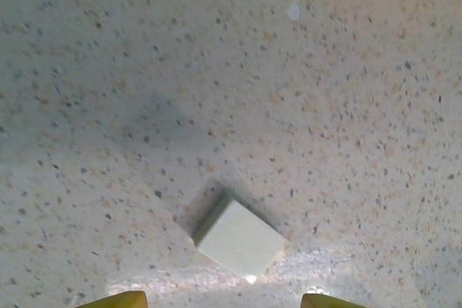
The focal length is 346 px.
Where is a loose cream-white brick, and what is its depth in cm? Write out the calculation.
Position in the image: (238, 239)
Opposite edges: (206, 214), (269, 265)
Size in the image = sqrt((269 - 206)**2 + (265 - 214)**2) = 81 px
Actual size ~ 4.3 cm
Distance = focal length * actual size / size in the image = 346 * 4.3 / 81 = 18.4 cm
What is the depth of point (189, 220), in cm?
18.5
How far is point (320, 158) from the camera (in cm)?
19.3
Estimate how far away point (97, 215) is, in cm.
17.6
